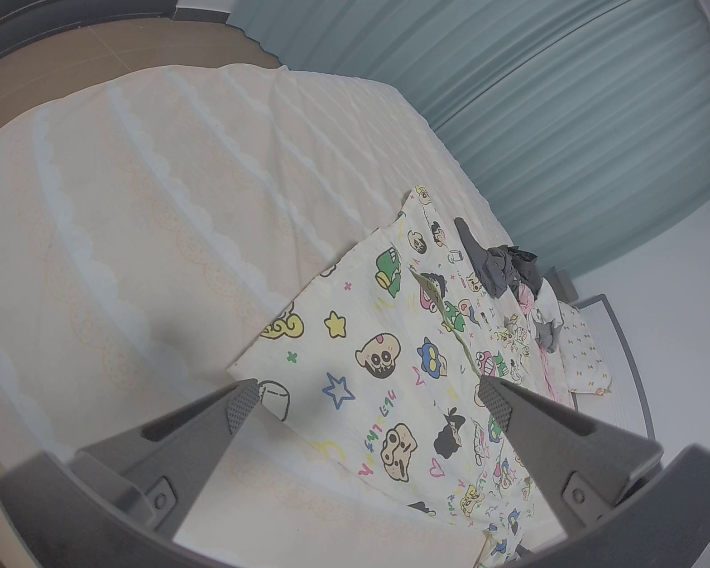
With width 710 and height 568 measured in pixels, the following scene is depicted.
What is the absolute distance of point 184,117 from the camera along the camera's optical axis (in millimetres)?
158

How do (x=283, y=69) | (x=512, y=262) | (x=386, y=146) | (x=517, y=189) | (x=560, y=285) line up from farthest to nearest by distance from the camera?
(x=560, y=285), (x=517, y=189), (x=512, y=262), (x=386, y=146), (x=283, y=69)

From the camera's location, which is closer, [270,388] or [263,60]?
[270,388]

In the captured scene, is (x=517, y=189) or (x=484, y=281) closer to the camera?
(x=484, y=281)

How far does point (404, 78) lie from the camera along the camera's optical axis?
1.045 meters

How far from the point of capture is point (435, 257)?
33.7 centimetres

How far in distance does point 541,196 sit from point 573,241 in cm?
51.1

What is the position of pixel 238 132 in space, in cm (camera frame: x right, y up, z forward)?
(-12.0, 15.1, 19.5)

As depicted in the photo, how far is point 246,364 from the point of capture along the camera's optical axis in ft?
0.423

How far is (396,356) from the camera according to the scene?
8.53 inches

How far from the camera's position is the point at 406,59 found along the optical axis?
37.87 inches

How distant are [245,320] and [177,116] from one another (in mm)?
198

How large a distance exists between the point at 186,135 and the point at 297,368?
212mm

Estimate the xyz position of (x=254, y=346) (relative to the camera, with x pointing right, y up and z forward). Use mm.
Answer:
(-61, -39, 137)

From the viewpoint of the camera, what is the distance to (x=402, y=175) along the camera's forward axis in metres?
0.431

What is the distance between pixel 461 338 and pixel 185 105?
0.416 metres

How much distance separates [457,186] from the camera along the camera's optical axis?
735mm

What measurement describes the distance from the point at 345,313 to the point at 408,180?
0.357 meters

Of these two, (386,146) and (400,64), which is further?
(400,64)

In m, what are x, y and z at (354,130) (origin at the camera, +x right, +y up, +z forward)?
(-0.003, 0.281, 0.380)

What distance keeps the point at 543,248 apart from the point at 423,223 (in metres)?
1.788

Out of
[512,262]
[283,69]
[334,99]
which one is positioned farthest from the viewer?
[512,262]

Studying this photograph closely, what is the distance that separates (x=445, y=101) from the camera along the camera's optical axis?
1068 mm
